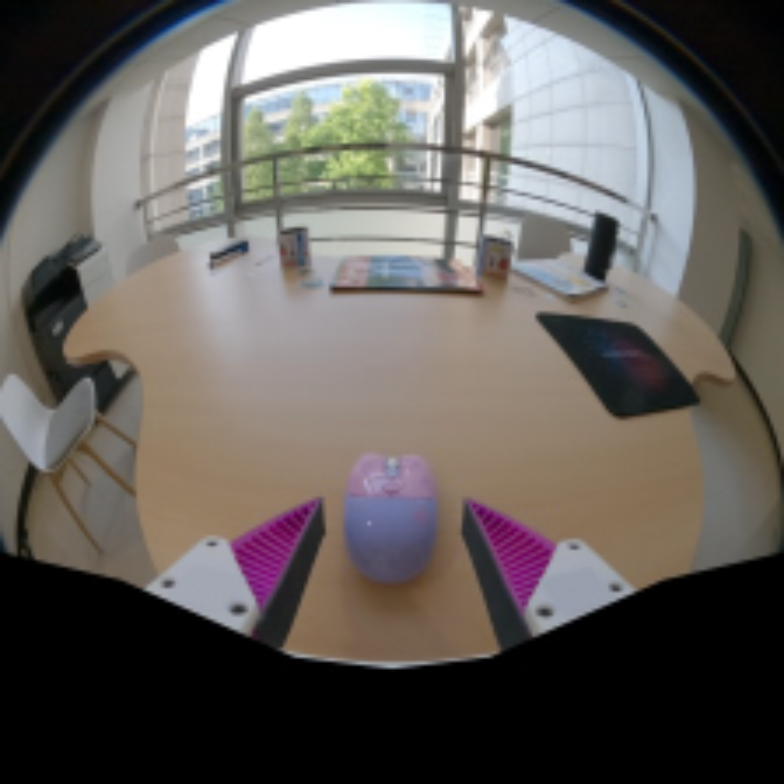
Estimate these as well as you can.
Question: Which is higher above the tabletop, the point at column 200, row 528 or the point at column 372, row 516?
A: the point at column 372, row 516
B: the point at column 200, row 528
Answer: A: the point at column 372, row 516

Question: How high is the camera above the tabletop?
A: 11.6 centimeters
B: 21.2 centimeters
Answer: B: 21.2 centimeters

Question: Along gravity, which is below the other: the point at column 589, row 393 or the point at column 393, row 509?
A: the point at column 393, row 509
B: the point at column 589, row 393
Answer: B: the point at column 589, row 393

